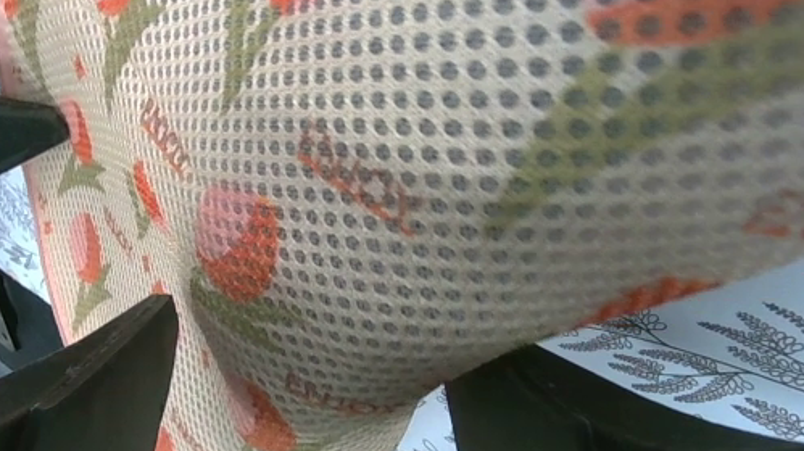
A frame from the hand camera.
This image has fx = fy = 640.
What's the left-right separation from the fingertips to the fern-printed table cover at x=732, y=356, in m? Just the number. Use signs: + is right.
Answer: 0.093
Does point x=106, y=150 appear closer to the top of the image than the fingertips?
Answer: yes
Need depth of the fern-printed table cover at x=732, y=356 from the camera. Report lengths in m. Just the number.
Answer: 0.136
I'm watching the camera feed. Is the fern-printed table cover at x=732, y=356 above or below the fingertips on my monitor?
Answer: below
